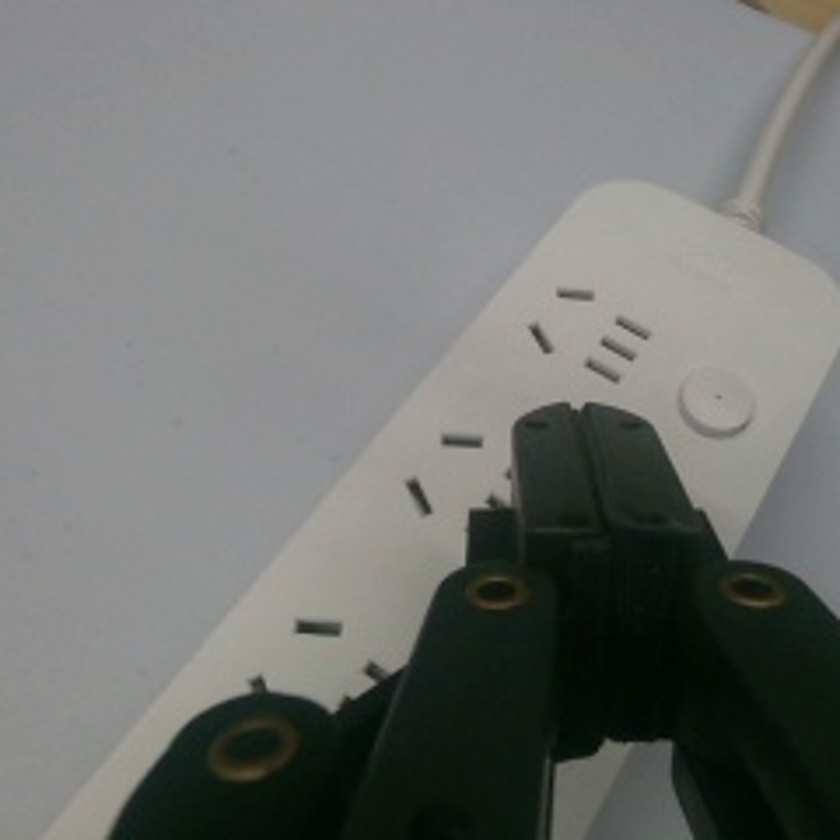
- Where would you grab the power strip, its left or right side, to pull it in toward the middle of the image?
- Left.
- To slip past the power strip without contact, should the gripper travel along the left or right part of the frame?
- Left.
- To move the round button @ (719, 400) farther from the frame's centre, would a left or right pan of the camera help?
- Left.
